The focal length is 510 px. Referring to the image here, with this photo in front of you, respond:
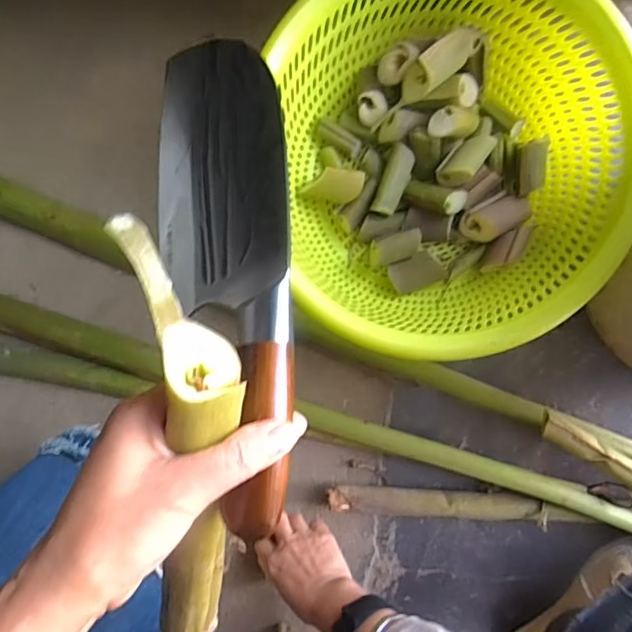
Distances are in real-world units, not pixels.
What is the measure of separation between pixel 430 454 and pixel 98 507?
42.5 centimetres

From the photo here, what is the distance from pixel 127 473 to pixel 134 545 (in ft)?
0.091

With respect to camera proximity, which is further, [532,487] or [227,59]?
[532,487]

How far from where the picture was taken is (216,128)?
0.990ft

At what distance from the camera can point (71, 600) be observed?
18.6 centimetres

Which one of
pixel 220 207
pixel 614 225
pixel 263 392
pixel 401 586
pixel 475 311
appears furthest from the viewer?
pixel 401 586

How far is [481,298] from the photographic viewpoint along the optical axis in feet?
1.847

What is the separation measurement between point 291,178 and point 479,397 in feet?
1.048

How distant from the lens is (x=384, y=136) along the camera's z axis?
0.565 metres

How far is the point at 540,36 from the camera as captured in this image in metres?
0.516

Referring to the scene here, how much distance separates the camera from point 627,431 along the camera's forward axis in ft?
1.917

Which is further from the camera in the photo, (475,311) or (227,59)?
(475,311)

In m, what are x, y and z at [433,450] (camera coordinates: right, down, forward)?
(0.129, 0.150, 0.556)

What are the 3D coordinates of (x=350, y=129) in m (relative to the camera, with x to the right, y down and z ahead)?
(0.038, -0.205, 0.583)

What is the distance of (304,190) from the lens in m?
0.577

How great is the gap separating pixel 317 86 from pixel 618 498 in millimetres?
542

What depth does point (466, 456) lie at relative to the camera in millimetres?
554

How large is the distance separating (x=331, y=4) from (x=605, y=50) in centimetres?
24.6

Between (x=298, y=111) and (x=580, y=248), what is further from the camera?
(x=298, y=111)

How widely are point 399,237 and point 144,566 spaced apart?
1.400 feet

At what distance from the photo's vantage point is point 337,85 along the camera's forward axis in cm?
57.4

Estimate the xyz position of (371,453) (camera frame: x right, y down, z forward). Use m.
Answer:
(0.067, 0.167, 0.601)

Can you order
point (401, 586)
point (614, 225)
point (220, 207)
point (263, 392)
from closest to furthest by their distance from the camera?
point (263, 392) < point (220, 207) < point (614, 225) < point (401, 586)
